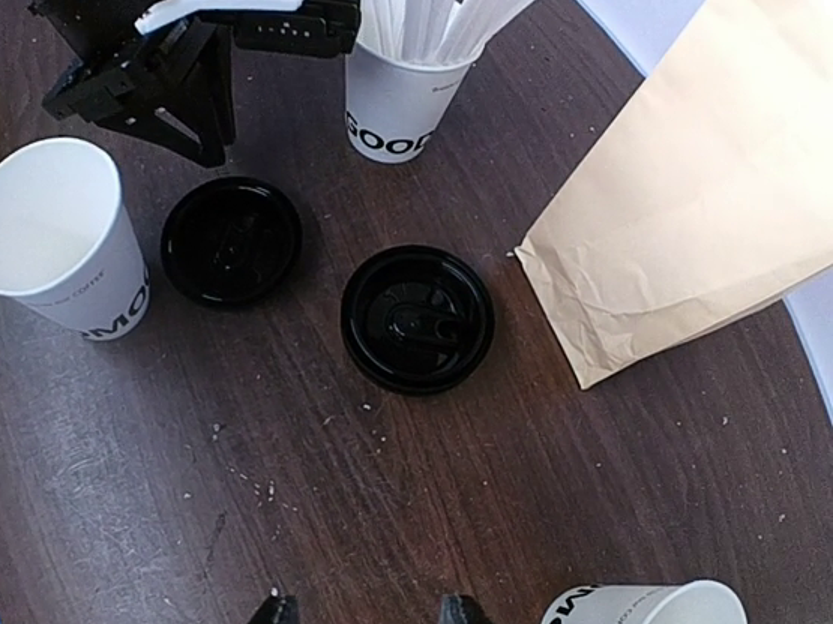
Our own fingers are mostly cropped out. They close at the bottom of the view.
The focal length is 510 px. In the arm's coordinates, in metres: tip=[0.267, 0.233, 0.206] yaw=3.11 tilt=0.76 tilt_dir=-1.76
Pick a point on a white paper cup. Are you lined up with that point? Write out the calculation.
White paper cup: at (50, 245)
Going straight down, the gripper lands at: (320, 556)
Error right in the image ≈ -0.129 m
Error up in the image ≈ 0.132 m
Image right, in the arm's axes = (cos(yaw), sin(yaw)) = (cos(3.11), sin(3.11)) = (-1.000, 0.032)
Image up, in the arm's axes = (-sin(yaw), cos(yaw)) = (-0.032, -1.000)
Move = error right × image right + error up × image up = -0.129 × (-1.000, 0.032) + 0.132 × (-0.032, -1.000) = (0.125, -0.136) m
Goal = tip + move = (0.267, 0.233) + (0.125, -0.136) = (0.392, 0.097) m
Distance to move = √(0.125² + (-0.136)²) = 0.185 m
Lined up (within 0.02 m)? 0.185 ≥ 0.02, so no
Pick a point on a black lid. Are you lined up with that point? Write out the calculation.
Black lid: at (418, 309)
Going straight down, the gripper lands at: (320, 556)
Error right in the image ≈ 0.057 m
Error up in the image ≈ 0.145 m
Image right, in the arm's axes = (cos(yaw), sin(yaw)) = (cos(3.11), sin(3.11)) = (-1.000, 0.032)
Image up, in the arm's axes = (-sin(yaw), cos(yaw)) = (-0.032, -1.000)
Move = error right × image right + error up × image up = 0.057 × (-1.000, 0.032) + 0.145 × (-0.032, -1.000) = (-0.062, -0.143) m
Goal = tip + move = (0.267, 0.233) + (-0.062, -0.143) = (0.205, 0.090) m
Distance to move = √((-0.062)² + (-0.143)²) = 0.156 m
Lined up (within 0.02 m)? 0.156 ≥ 0.02, so no
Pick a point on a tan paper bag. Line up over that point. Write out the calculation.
Tan paper bag: at (694, 215)
Going straight down, the gripper lands at: (320, 556)
Error right in the image ≈ 0.157 m
Error up in the image ≈ 0.139 m
Image right, in the arm's axes = (cos(yaw), sin(yaw)) = (cos(3.11), sin(3.11)) = (-1.000, 0.032)
Image up, in the arm's axes = (-sin(yaw), cos(yaw)) = (-0.032, -1.000)
Move = error right × image right + error up × image up = 0.157 × (-1.000, 0.032) + 0.139 × (-0.032, -1.000) = (-0.161, -0.134) m
Goal = tip + move = (0.267, 0.233) + (-0.161, -0.134) = (0.106, 0.099) m
Distance to move = √((-0.161)² + (-0.134)²) = 0.209 m
Lined up already (within 0.02 m)? 0.209 ≥ 0.02, so no
